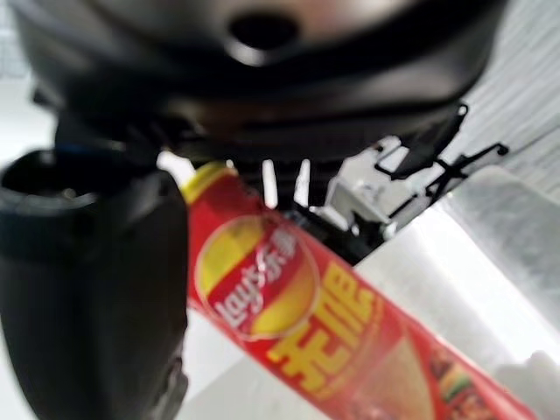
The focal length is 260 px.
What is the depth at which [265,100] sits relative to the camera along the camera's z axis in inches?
2.19

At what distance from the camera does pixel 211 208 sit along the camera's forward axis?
9.7cm

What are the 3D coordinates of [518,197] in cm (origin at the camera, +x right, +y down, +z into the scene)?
(24.8, -2.3, 27.1)

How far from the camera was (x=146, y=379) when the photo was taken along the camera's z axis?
73 millimetres

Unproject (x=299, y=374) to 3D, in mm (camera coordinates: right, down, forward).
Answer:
(8, 61, 104)

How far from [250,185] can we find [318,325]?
61 millimetres

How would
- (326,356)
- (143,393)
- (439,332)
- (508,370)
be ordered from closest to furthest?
(143,393) → (326,356) → (508,370) → (439,332)

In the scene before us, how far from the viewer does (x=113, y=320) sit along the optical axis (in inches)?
2.46

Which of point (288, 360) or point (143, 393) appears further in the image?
point (288, 360)

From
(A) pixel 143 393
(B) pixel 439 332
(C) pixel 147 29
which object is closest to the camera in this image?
(C) pixel 147 29

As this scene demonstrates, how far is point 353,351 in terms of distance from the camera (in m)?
0.10

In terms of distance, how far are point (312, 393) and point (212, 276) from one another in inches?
2.41

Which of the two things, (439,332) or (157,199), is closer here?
(157,199)

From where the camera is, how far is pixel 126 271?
6.2 centimetres

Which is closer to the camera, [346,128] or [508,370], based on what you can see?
[346,128]

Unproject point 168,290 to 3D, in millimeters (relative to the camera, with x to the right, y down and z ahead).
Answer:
(-31, 20, 73)

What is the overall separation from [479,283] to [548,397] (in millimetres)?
109

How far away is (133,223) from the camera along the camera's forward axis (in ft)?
0.20

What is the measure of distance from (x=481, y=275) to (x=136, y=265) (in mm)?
296

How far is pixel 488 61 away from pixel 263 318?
10.5 centimetres

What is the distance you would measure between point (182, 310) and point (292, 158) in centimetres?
5.6

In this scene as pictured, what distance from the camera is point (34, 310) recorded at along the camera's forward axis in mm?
55

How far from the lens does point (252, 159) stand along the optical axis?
0.08 metres
